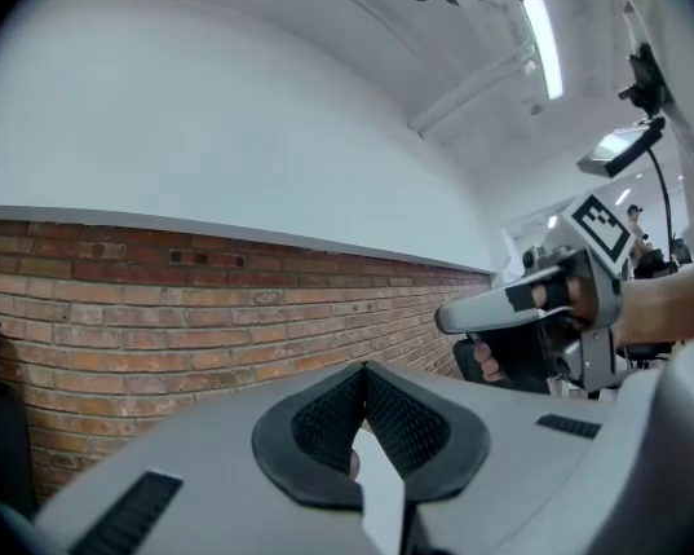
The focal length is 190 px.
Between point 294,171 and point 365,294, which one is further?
point 365,294

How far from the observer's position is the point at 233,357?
504 mm

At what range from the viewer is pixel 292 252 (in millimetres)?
696

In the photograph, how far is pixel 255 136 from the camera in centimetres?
53.3

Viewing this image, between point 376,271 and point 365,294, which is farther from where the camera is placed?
point 376,271

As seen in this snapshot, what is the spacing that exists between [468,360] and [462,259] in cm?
84.2

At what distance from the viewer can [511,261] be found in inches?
101.89

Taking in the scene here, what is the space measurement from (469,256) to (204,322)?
6.230 ft

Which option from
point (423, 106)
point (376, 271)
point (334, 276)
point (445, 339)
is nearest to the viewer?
point (334, 276)

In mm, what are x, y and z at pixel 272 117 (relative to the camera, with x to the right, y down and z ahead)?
(-292, -595, 586)

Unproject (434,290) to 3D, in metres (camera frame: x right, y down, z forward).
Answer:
(0.610, 0.092, 1.270)

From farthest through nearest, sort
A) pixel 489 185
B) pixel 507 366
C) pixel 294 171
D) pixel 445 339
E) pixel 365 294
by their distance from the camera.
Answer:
pixel 489 185
pixel 445 339
pixel 365 294
pixel 294 171
pixel 507 366

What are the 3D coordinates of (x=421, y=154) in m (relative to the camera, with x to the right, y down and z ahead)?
(0.646, -1.090, 1.464)

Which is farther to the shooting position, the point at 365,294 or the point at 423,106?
the point at 423,106

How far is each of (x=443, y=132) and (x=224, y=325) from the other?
9.357 ft

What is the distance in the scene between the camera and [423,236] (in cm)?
106.5

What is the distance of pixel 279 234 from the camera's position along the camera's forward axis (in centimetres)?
55.0

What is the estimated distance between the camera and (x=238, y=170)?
485 millimetres

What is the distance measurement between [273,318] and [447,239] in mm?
1264

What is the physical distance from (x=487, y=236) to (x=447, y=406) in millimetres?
3266

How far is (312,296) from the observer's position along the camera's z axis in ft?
2.320

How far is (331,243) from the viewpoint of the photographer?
66.7cm

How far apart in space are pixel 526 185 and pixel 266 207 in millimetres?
3615
